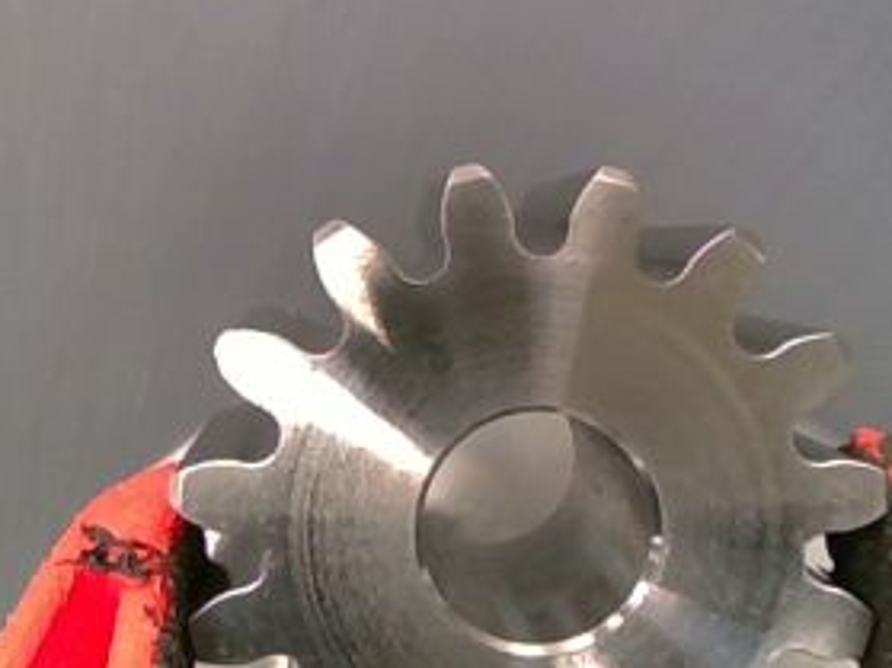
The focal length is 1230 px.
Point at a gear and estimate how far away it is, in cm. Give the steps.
Location: (519, 656)
Opposite edges: (194, 630), (794, 439)
Span in pixels = √((794 - 194)² + (630 - 439)²) = 630 px
Real span ≈ 4.2 cm
Depth = focal length × real span / span in pixels = 1230 × 4.2 / 630 = 8.2 cm
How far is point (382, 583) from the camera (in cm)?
8.1
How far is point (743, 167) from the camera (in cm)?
18.3
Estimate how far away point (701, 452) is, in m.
0.08
